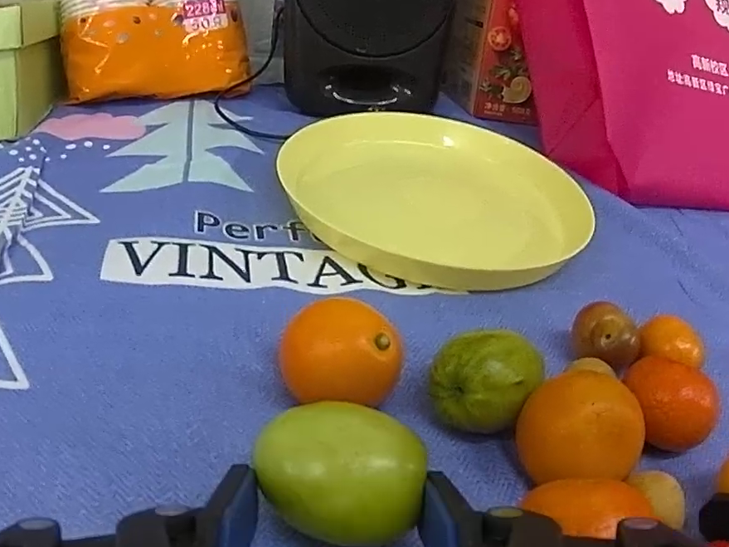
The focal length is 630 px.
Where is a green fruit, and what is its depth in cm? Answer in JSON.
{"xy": [339, 469], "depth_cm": 13.9}
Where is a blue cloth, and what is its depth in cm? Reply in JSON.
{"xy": [63, 342], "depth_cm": 24.6}
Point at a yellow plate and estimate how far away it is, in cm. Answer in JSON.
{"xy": [445, 203], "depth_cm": 39.7}
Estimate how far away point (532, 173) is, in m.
0.41
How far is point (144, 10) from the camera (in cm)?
43.5
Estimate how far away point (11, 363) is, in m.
0.23
